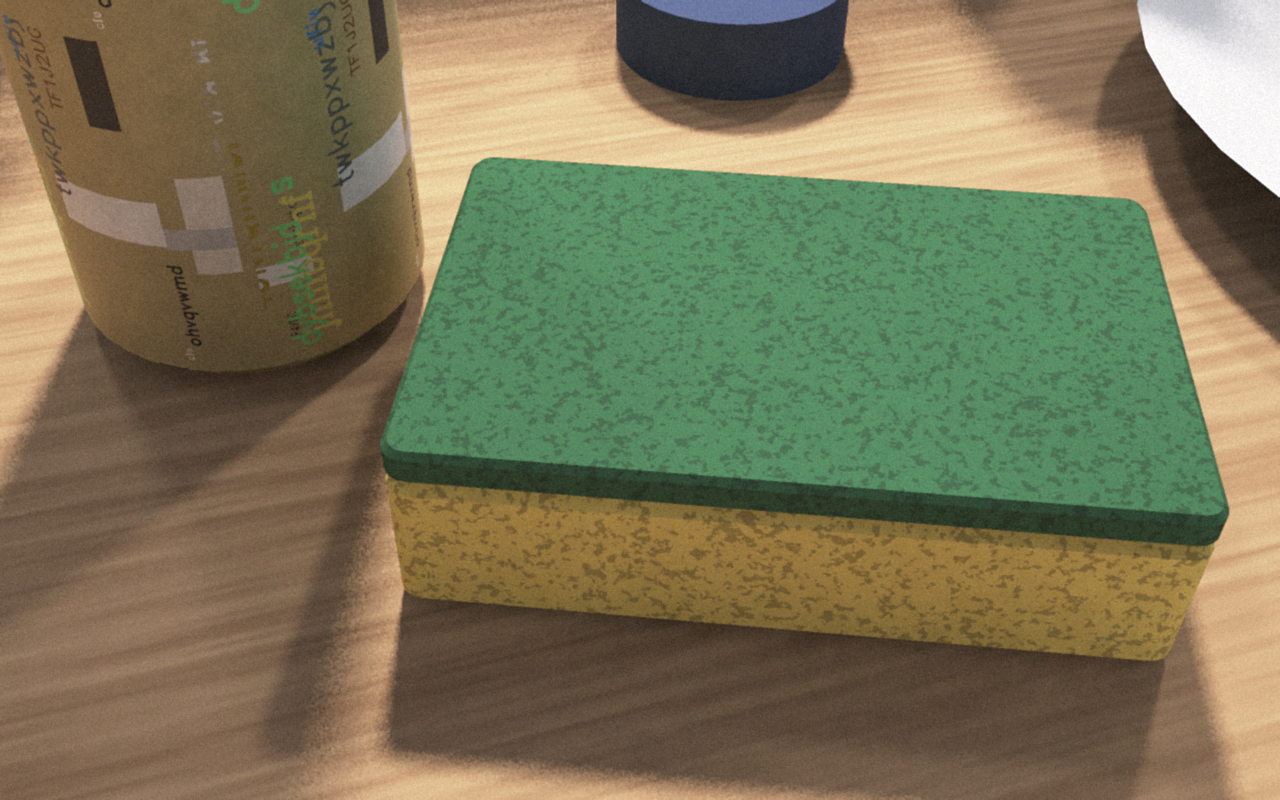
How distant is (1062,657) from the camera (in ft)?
0.678

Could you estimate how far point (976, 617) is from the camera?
0.660 feet

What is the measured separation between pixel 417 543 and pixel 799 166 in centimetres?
13.7

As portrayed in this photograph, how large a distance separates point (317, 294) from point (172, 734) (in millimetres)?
77

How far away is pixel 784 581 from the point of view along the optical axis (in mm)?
200

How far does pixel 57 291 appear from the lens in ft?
0.874

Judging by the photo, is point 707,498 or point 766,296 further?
point 766,296

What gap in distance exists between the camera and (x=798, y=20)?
0.309 metres

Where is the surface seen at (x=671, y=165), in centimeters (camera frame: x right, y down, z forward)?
(0.7, -5.0, 30.0)

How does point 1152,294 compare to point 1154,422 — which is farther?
point 1152,294

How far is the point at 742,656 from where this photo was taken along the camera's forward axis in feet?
0.676

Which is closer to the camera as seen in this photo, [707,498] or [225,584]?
[707,498]

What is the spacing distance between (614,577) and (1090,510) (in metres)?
0.066

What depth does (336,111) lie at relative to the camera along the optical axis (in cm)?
22.0

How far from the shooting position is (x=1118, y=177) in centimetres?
29.8

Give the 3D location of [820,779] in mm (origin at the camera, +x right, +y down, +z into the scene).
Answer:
(25, 52, 191)

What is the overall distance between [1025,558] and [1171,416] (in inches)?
1.18

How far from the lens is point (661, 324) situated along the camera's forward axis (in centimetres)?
21.1

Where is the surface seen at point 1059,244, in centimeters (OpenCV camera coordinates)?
(6.8, -2.5, 22.7)

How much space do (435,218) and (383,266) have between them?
41mm
